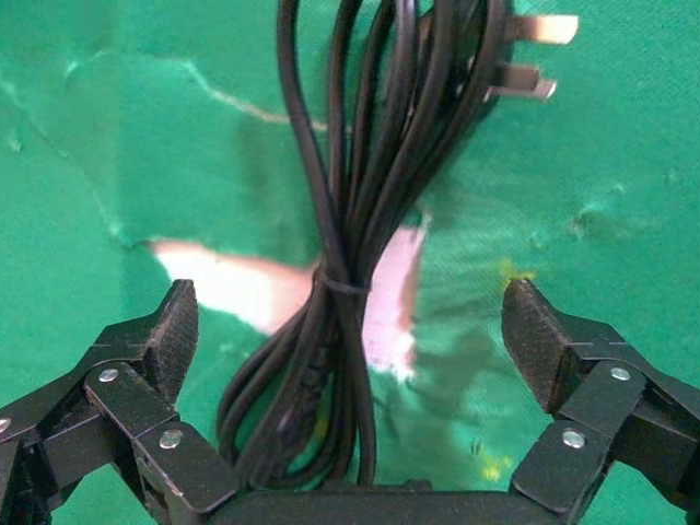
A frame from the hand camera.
- what is distance of point (607, 217) to the camera
Report lengths in cm. Number only.
= 18.1
- Length of the straight line joining point (69, 181) and point (94, 100)? Report lengths in cm. Number only.
= 3.8
- what depth is point (601, 199) at
Report lengths in cm. Number only.
= 18.0
- Tell me if point (573, 148) is beyond 30 cm from the camera.
= No.
- Tell me how far into the scene point (493, 265) sits, measured from the camera. Report lengths in cm. Number only.
= 18.9
- How far is point (68, 35) from me, looking through this camera? Report lengths in cm. Number only.
= 19.0
- What's the distance from my viewpoint to point (94, 100)? Report lengths in cm. Number only.
= 19.3
